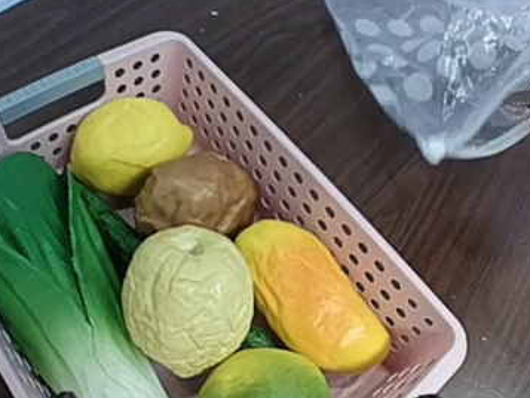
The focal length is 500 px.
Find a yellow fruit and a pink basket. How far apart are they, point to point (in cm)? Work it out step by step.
Yellow fruit: pixel (308, 299), depth ≈ 28.2 cm
Pink basket: pixel (162, 67), depth ≈ 36.4 cm
Offset across the image ≈ 17.9 cm
Depth offset = 36.4 - 28.2 = 8.2 cm
Straight-line distance = sqrt(offset across the image^2 + depth offset^2) = sqrt(17.9^2 + 8.2^2) = 19.7 cm
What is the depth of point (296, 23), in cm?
51.5
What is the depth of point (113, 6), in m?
0.493
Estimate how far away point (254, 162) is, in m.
0.340
